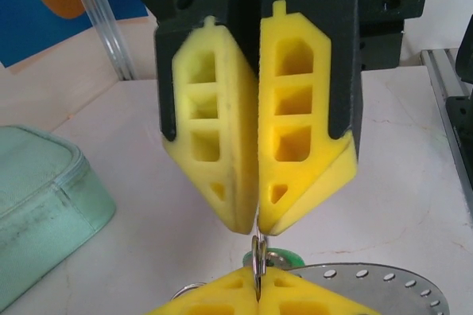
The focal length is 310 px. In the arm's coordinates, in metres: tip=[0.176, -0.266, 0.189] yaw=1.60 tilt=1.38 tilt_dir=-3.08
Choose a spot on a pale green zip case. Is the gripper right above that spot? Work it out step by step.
Pale green zip case: at (56, 202)
Going straight down, the gripper lands at: (260, 284)
Gap right in the image ≈ -0.233 m
Gap up in the image ≈ 0.185 m
Image right, in the arm's axes = (cos(yaw), sin(yaw)) = (cos(1.60), sin(1.60)) = (-0.029, 1.000)
Image up, in the arm's axes = (-sin(yaw), cos(yaw)) = (-1.000, -0.029)
Move = gap right × image right + gap up × image up = -0.233 × (-0.029, 1.000) + 0.185 × (-1.000, -0.029) = (-0.178, -0.238) m
New position = tip + move = (0.176, -0.266) + (-0.178, -0.238) = (-0.002, -0.504) m
Distance to move = √((-0.178)² + (-0.238)²) = 0.297 m
Lined up (within 0.02 m)? 0.297 ≥ 0.02, so no
